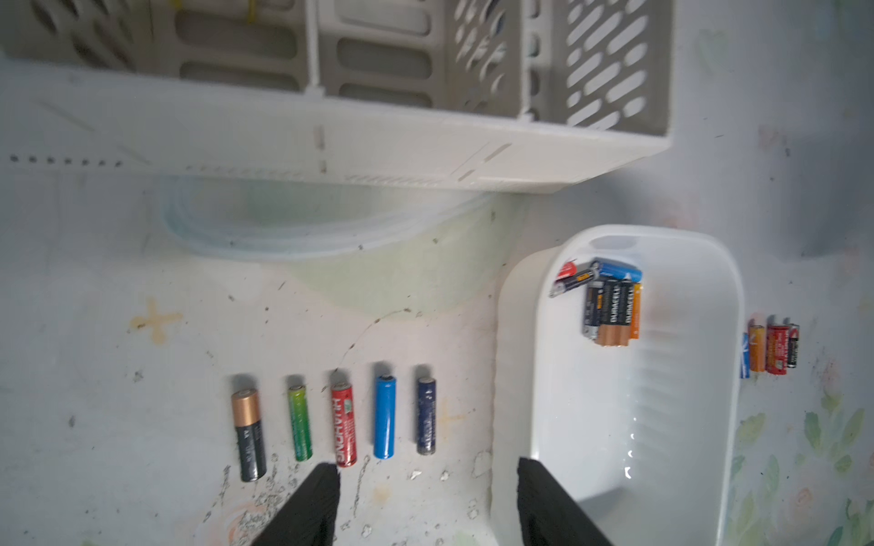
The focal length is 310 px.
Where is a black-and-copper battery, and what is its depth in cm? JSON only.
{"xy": [244, 401], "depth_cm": 17.4}
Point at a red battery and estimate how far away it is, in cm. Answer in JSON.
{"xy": [341, 391], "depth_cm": 18.8}
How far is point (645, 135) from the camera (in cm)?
15.6
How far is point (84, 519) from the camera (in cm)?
16.7
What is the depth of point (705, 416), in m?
0.221
